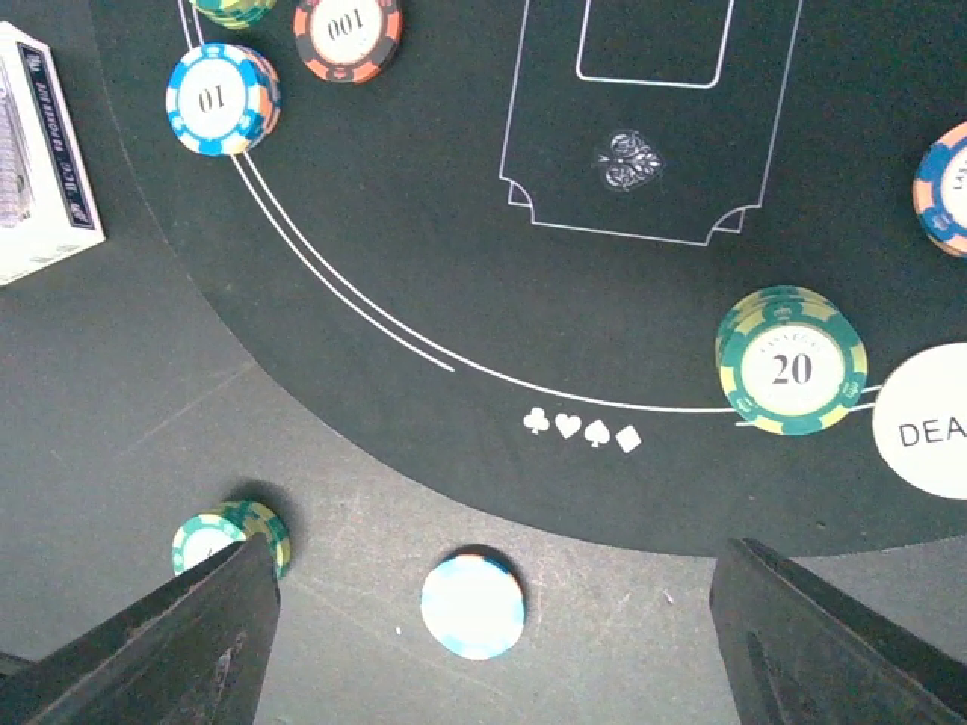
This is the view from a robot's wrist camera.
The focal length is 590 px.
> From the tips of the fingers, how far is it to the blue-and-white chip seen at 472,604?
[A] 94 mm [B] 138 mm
[B]
